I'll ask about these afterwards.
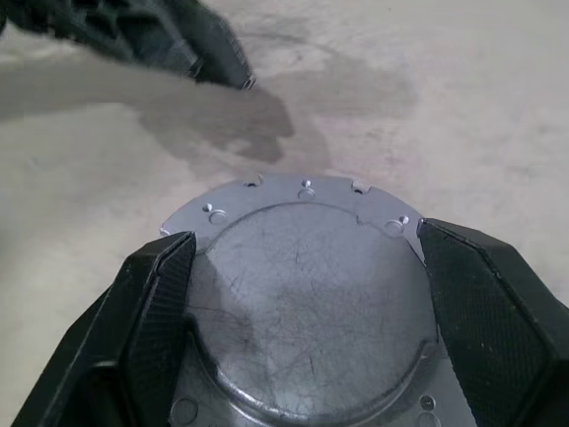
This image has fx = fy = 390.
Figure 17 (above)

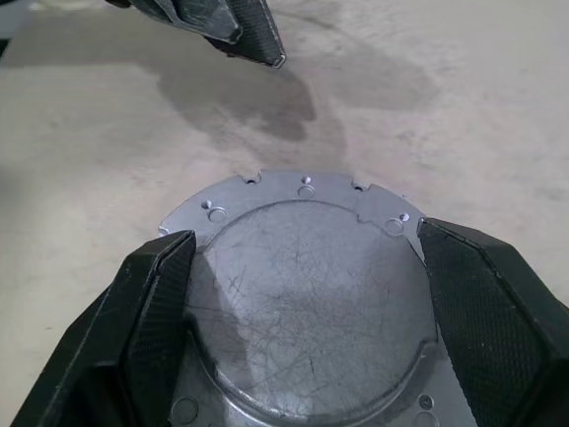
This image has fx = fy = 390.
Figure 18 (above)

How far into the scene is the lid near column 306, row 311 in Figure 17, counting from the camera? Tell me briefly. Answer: Estimated at 9.0 cm.
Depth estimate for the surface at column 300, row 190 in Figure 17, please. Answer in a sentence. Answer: That's 11.5 cm.
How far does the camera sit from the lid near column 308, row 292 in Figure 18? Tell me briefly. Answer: 9.5 cm from the camera.
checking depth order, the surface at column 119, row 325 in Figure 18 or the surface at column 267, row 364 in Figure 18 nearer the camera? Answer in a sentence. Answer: Pretty sure it's the surface at column 119, row 325 in Figure 18.
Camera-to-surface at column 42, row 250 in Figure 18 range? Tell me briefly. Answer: 13.9 cm from the camera.
